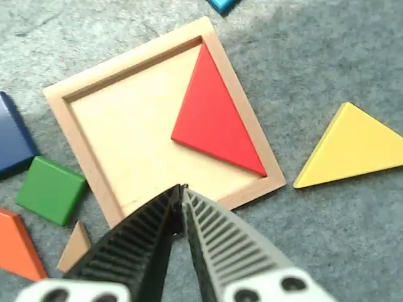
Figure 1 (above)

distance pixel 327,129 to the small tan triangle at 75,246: 18.9 centimeters
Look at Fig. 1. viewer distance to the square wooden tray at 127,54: 19.9 centimeters
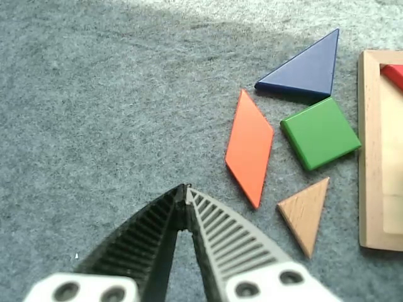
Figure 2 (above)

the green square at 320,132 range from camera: 17.2 centimeters
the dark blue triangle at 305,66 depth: 18.1 centimeters
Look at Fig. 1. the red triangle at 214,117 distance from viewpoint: 20.3 centimeters
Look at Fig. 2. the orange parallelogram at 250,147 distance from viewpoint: 17.3 centimeters
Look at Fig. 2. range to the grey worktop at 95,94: 19.9 centimeters
